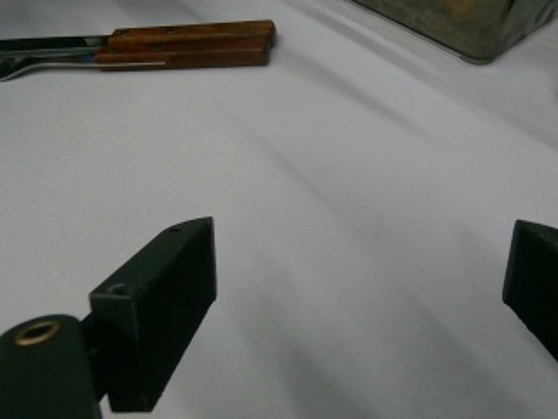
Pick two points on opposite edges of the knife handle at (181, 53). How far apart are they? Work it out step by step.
Physical size ~ 9.8 cm
Opposite edges: (94, 57), (269, 50)
Size in pixels = sqrt((269 - 94)**2 + (57 - 50)**2) = 175 px
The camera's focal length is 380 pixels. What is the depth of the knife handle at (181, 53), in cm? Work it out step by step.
Distance = focal length * physical size / size in pixels = 380 * 9.8 / 175 = 21.3 cm
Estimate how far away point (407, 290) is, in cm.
12.8
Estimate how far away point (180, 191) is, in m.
0.160
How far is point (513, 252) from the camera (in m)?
0.092
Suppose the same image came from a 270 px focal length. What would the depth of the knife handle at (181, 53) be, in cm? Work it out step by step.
Distance = focal length * physical size / size in pixels = 270 * 9.8 / 175 = 15.1 cm
